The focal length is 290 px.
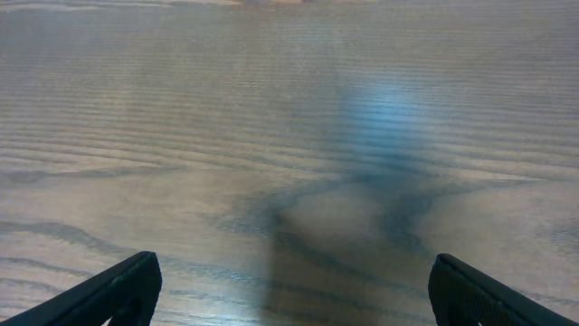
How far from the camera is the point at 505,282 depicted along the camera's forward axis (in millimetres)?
173

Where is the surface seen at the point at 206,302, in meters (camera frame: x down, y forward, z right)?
(0.088, 0.187, -0.054)

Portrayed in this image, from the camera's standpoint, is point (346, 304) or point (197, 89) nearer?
point (346, 304)

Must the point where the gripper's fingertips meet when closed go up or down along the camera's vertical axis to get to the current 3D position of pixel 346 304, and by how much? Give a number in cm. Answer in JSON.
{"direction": "down", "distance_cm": 5.2}

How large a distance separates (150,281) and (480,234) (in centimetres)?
19.0

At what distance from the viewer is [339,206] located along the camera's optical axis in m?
0.202

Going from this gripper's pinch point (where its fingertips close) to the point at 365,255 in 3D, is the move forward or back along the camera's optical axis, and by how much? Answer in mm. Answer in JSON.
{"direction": "forward", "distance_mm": 92}

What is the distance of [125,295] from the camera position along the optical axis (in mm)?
77

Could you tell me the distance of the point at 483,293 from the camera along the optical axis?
0.069m

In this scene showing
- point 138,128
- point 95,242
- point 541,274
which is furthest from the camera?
point 138,128

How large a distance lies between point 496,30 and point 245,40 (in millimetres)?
219

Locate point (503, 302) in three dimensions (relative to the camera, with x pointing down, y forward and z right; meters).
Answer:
(0.030, 0.063, 0.046)

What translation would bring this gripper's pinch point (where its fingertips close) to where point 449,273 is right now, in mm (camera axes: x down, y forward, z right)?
(-2, -12, 46)

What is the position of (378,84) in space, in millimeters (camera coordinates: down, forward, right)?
(-64, 239, 71)

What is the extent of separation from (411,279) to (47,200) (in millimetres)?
272

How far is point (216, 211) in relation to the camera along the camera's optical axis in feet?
0.689

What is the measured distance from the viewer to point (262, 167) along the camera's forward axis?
8.65 inches

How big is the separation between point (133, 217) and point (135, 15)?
219mm

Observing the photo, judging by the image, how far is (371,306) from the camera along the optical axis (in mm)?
176

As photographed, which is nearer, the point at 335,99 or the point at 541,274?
the point at 541,274

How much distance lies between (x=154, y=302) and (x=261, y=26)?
0.837 feet

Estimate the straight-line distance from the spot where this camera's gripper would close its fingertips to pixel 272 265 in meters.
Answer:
0.102

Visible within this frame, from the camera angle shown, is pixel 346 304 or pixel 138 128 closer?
pixel 346 304

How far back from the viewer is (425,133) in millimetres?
217

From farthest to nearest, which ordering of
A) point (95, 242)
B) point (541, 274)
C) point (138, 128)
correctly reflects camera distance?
point (138, 128)
point (95, 242)
point (541, 274)

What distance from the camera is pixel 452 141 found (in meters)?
0.212

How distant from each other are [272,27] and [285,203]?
17.2 cm
